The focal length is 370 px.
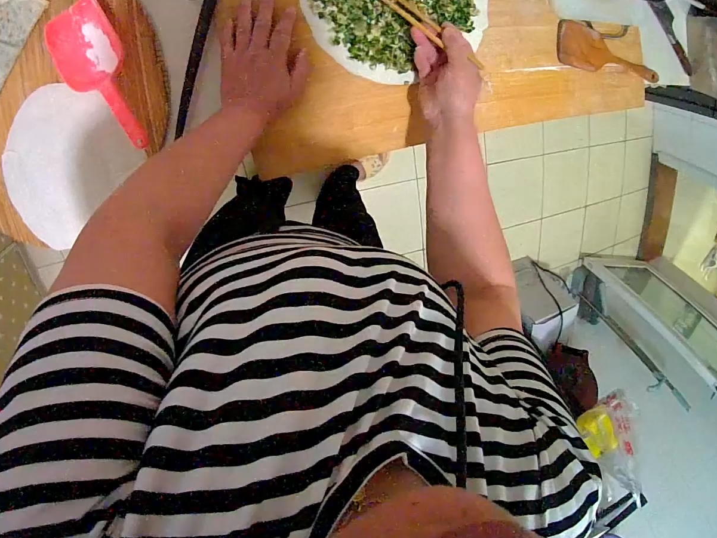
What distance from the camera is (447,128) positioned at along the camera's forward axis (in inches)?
15.18

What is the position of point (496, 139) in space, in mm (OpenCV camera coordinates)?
(536, -474, 1262)

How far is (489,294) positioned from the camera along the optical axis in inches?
15.23

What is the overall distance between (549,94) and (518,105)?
0.065 m

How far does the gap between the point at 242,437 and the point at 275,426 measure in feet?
0.056

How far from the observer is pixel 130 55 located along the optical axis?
1.097ft

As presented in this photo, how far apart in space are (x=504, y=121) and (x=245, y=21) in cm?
38.5

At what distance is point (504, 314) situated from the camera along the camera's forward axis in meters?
0.385

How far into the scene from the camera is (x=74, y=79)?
317 mm

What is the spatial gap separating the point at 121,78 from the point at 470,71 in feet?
1.408

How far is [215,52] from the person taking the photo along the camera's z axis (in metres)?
0.360

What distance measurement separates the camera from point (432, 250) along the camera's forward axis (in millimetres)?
419

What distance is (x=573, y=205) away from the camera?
1.513m

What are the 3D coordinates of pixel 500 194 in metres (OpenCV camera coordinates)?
(0.587, -0.288, 1.401)

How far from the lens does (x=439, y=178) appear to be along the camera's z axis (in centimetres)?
40.1

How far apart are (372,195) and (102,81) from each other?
0.795 meters

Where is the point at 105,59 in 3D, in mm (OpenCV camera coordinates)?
(-313, -257, 322)
